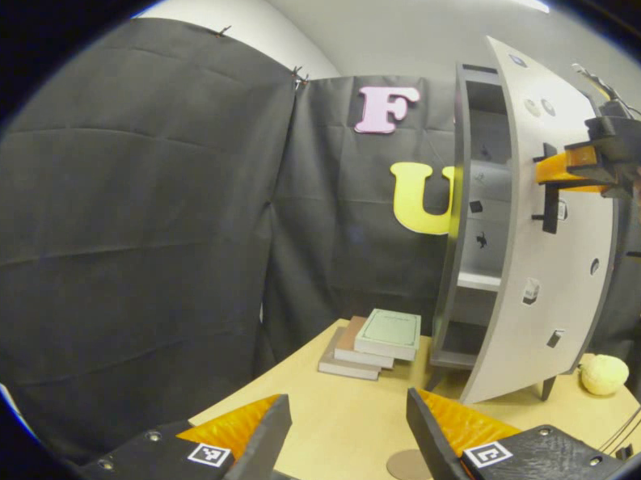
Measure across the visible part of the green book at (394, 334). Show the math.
True span ≈ 16.9 cm
Edge pixels: (361, 329), (420, 338)
Span in pixels = √((420 - 361)² + (338 - 329)²) = 60 px
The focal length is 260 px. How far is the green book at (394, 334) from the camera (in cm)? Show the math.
Depth = focal length × true span / span in pixels = 260 × 16.9 / 60 = 73.2 cm
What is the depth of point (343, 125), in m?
0.99
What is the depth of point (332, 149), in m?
1.01
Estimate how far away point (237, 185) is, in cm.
88.2
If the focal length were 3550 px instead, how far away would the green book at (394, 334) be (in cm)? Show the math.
Depth = focal length × true span / span in pixels = 3550 × 16.9 / 60 = 999.9 cm
